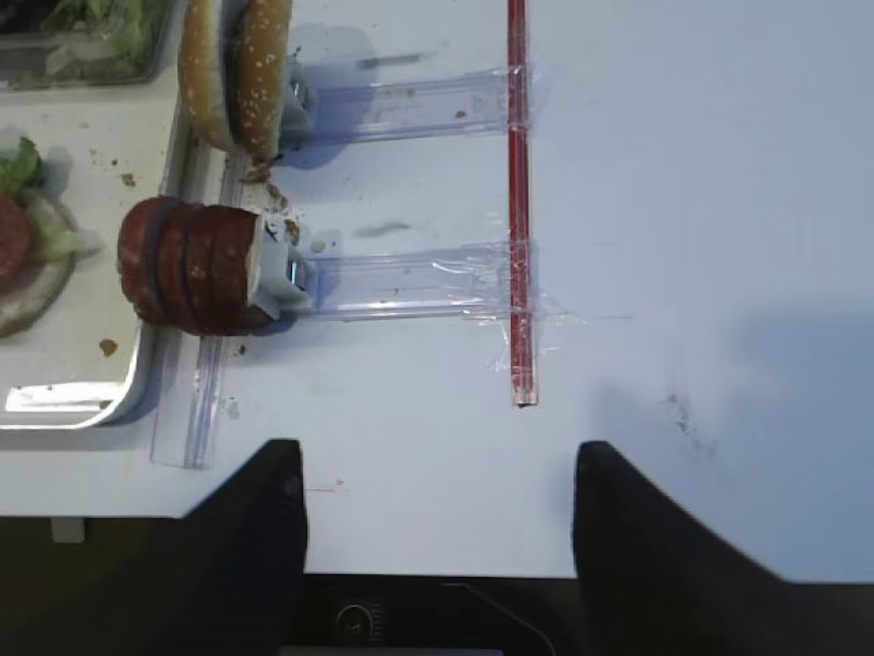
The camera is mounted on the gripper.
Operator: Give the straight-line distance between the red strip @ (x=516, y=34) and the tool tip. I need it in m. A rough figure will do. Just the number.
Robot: 0.33
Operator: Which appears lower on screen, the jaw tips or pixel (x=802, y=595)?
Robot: pixel (x=802, y=595)
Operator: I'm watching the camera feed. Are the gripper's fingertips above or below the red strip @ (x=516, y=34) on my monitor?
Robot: below
